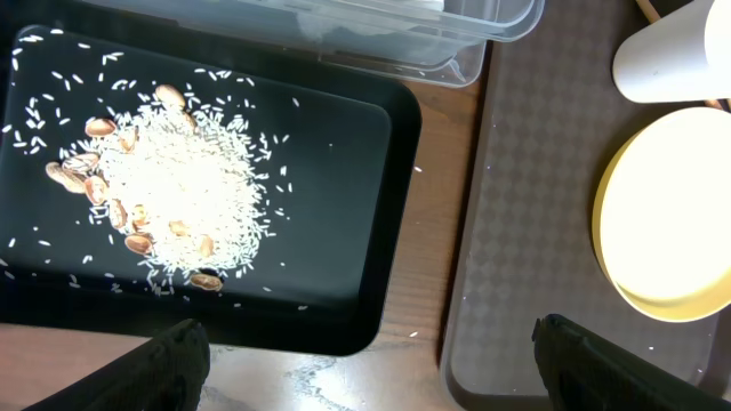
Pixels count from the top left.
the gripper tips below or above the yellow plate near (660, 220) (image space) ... Below.
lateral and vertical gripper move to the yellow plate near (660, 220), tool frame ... Right 26.2 centimetres; down 8.4 centimetres.
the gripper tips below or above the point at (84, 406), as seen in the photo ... Above.
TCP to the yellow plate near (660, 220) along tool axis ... 22.0 centimetres.
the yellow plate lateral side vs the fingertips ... Right.
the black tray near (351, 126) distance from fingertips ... 20.2 centimetres.
